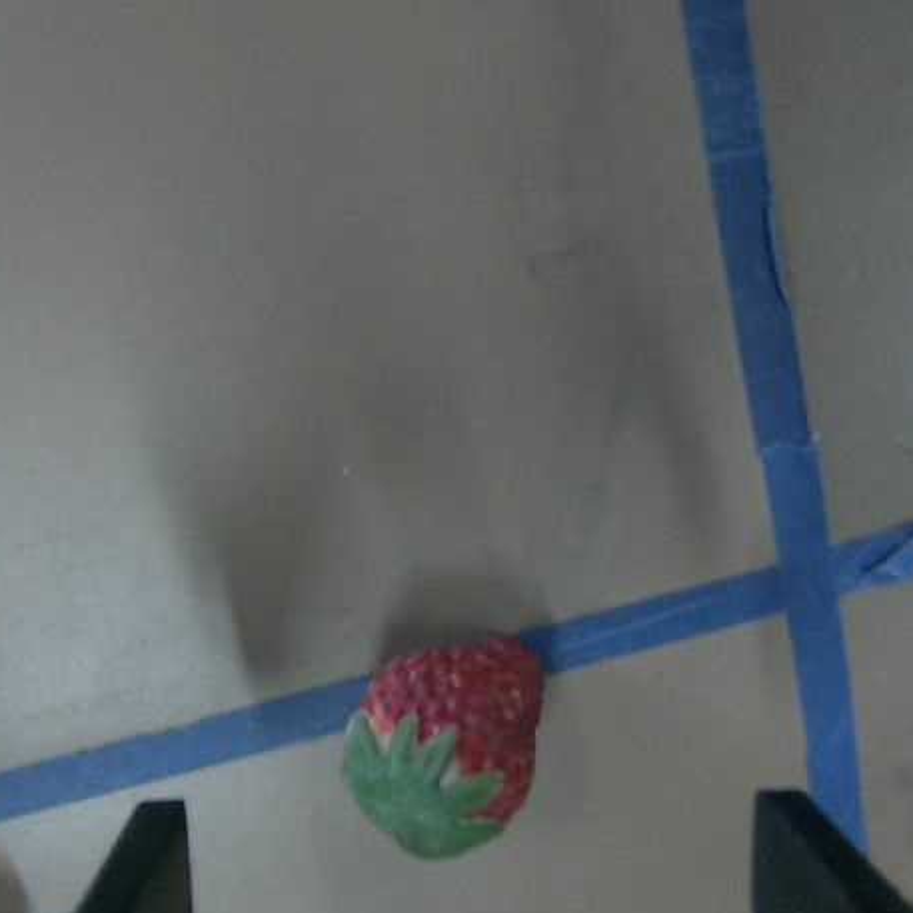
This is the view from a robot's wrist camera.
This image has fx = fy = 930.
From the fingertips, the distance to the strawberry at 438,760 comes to 25 mm.
